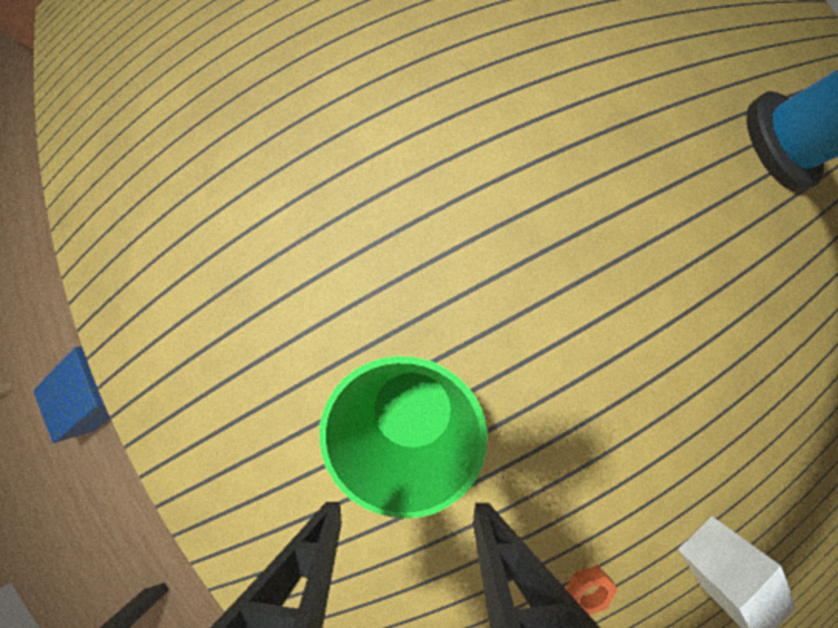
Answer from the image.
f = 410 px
Self-check: in my camera frame, up or down to aim at the box at <740, 579>? Answer in a sentence.
Answer: Aiming the end effector at the box at <740, 579> requires, in the camera image, a move down.
Does the end effector need a leftward or rightward shift to align with the nut at <599, 594>? Answer in a sentence.
Answer: From the hand's current position, the nut at <599, 594> is to the right.
How far must the end effector move forward until its tips are level with the cup at <403, 437>? Answer in a sentence.
Answer: The cup at <403, 437> lies ahead of the gripper tips, along the gripper axis, by 11.9 cm.
how far ahead along the gripper direction is the box at <740, 579>
Answer in a sentence.
Answer: The approach-axis offset between the TCP and the box at <740, 579> is 1.9 cm.
What's the lateral misalignment of the cup at <403, 437> relative to the jaws? Answer in a sentence.
Answer: The side offset from the fingertips to the cup at <403, 437> works out to 0.3 cm to the left.
